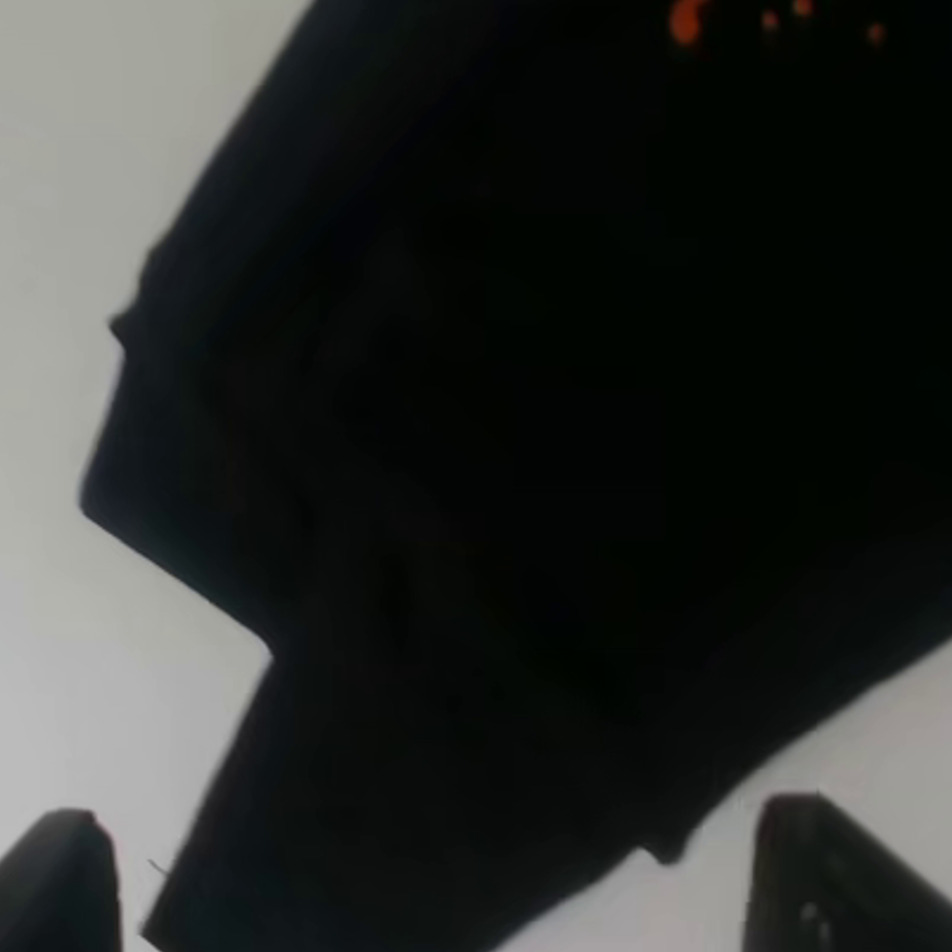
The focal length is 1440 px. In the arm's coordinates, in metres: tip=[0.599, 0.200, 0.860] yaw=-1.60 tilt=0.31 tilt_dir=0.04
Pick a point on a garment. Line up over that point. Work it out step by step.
Garment: pixel (611, 373)
Spot straight below the gripper: (408, 632)
Error right in the image ≈ 0.032 m
Error up in the image ≈ 0.041 m
Image right, in the arm's axes = (cos(yaw), sin(yaw)) = (cos(-1.60), sin(-1.60)) = (-0.029, -1.000)
Image up, in the arm's axes = (-sin(yaw), cos(yaw)) = (1.000, -0.029)
Move = error right · image right + error up · image up = 0.032 · (-0.029, -1.000) + 0.041 · (1.000, -0.029) = (0.040, -0.033) m
Target = tip + move = (0.599, 0.200) + (0.040, -0.033) = (0.639, 0.167) m
Distance to move = √(0.040² + (-0.033)²) = 0.052 m
Lined up before the move (within 0.02 m)? 0.052 ≥ 0.02, so no
